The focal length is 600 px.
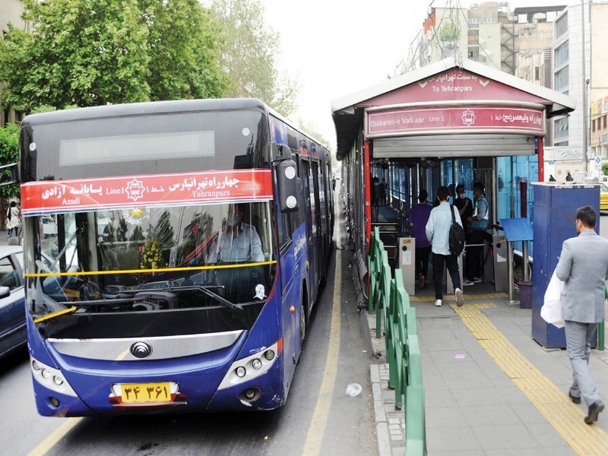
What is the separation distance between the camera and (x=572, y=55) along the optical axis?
214 ft

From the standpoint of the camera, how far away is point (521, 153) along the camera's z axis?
10141 millimetres

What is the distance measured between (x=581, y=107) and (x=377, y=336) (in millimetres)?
65143

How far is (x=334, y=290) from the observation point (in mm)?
12344

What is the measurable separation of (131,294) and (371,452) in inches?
92.5

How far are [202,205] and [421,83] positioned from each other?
5.62 metres

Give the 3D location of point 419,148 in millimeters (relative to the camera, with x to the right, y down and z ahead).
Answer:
(1956, -1346, 10180)

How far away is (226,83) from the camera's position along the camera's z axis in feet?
104

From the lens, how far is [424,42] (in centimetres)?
1184

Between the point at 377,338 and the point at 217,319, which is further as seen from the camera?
the point at 377,338

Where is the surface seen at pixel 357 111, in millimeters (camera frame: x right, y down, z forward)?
(898, -1942, 10078)

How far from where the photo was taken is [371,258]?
912cm

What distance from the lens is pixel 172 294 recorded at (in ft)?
16.0

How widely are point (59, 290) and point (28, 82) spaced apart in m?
22.5

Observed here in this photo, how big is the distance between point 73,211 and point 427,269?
8900 millimetres

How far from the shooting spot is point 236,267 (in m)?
4.98

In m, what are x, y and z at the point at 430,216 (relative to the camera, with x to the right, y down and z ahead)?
(2.03, -0.18, 9.66)

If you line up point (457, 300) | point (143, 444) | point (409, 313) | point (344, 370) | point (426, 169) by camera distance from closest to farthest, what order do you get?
point (409, 313) → point (143, 444) → point (344, 370) → point (457, 300) → point (426, 169)

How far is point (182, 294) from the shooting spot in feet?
16.0

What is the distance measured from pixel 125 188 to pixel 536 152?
7546 millimetres

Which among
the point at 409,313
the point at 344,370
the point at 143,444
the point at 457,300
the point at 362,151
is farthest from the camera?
the point at 362,151

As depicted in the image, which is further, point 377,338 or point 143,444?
point 377,338

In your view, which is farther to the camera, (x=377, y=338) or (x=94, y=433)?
(x=377, y=338)
